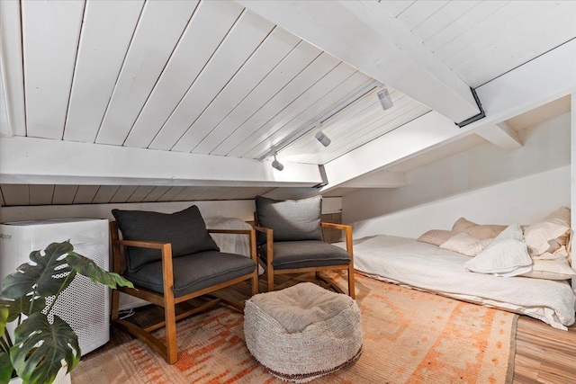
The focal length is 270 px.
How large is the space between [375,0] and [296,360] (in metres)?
1.61

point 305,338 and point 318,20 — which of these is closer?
point 318,20

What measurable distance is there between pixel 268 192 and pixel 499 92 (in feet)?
7.42

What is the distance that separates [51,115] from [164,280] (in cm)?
96

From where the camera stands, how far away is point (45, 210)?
6.27 ft

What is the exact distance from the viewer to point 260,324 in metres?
1.49

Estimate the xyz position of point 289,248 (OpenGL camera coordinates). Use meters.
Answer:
(0.01, -0.47, -2.25)

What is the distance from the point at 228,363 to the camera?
1515mm

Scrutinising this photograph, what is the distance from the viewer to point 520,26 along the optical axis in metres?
1.25

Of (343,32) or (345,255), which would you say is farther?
(345,255)

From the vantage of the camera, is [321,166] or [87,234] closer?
[87,234]

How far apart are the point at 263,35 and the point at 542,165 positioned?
3.26 meters

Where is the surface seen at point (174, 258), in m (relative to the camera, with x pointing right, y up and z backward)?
(-0.82, -0.48, -1.96)

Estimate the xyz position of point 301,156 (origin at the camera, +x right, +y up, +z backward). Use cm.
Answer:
(13, 34, -253)

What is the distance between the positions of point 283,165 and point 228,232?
31.7 inches

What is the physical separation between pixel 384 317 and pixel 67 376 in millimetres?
1880

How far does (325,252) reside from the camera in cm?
220

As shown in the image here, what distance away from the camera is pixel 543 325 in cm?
185

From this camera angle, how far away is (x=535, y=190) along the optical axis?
2855 mm

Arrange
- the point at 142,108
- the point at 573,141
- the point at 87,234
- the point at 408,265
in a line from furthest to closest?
the point at 408,265 → the point at 573,141 → the point at 87,234 → the point at 142,108

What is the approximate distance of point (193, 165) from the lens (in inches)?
76.8

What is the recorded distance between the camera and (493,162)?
10.3 feet

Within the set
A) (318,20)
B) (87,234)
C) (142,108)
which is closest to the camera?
(318,20)
